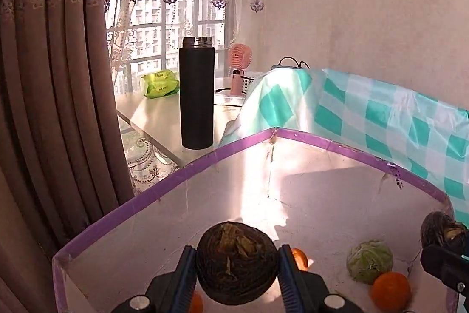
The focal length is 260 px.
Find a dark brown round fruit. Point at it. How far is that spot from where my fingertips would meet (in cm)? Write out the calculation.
Where the fingertips would meet: pixel (238, 257), depth: about 13.1 cm
Dark brown round fruit: pixel (236, 268), depth: about 10.8 cm
Ahead = object depth - fingertip depth = 10.8 - 13.1 = -2.3 cm
Right of the fingertips: about -0.1 cm
Down from the fingertips: about -0.1 cm
Straight-line distance = sqrt(ahead^2 + right^2 + down^2) = sqrt((-2.3)^2 + (-0.1)^2 + (-0.1)^2) = 2.3 cm
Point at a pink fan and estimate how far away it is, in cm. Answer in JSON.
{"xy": [240, 64], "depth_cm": 79.3}
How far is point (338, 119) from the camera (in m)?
0.478
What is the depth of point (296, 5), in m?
0.853
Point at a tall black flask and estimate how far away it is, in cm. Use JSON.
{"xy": [196, 92], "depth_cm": 44.8}
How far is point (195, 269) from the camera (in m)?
0.113
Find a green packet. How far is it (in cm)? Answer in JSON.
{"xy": [160, 86], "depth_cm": 85.3}
